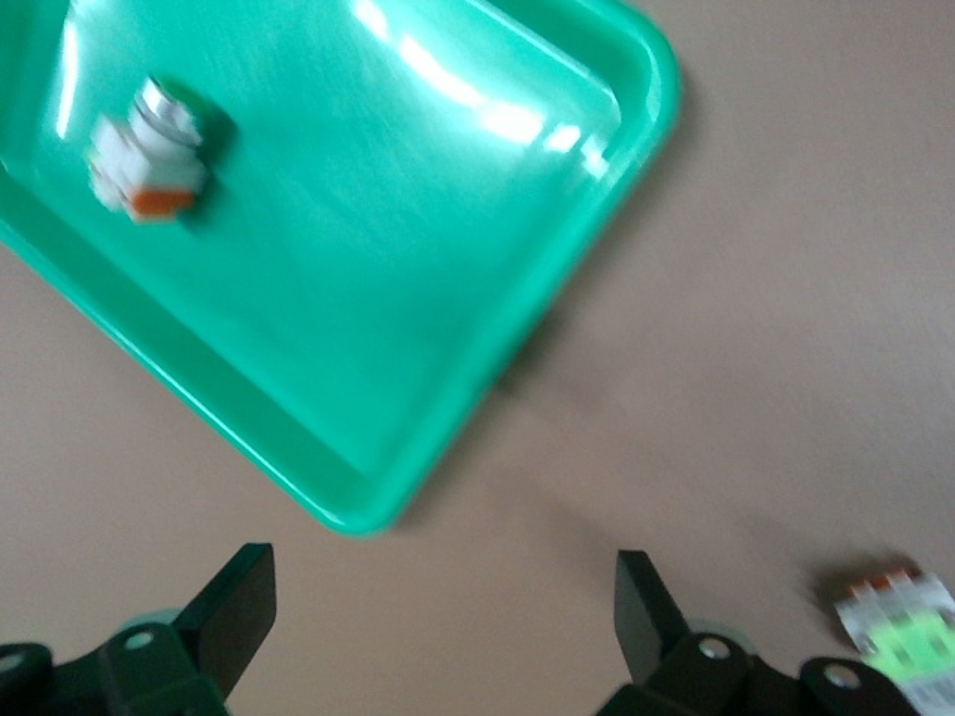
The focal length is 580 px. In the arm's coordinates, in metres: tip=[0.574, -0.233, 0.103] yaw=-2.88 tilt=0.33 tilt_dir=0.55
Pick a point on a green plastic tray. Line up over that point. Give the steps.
Green plastic tray: at (426, 160)
Going straight down, the gripper lands at: (534, 458)
Error right in the image ≈ -0.046 m
Error up in the image ≈ 0.133 m
Image right, in the arm's axes = (cos(yaw), sin(yaw)) = (cos(-2.88), sin(-2.88)) = (-0.966, -0.259)
Image up, in the arm's axes = (-sin(yaw), cos(yaw)) = (0.259, -0.966)
Move = error right * image right + error up * image up = -0.046 * (-0.966, -0.259) + 0.133 * (0.259, -0.966) = (0.079, -0.117) m
Goal = tip + move = (0.574, -0.233) + (0.079, -0.117) = (0.653, -0.350) m
Length of the move = sqrt(0.079^2 + (-0.117)^2) = 0.141 m
Lined up before the move (within 0.02 m)? 0.141 >= 0.02, so no
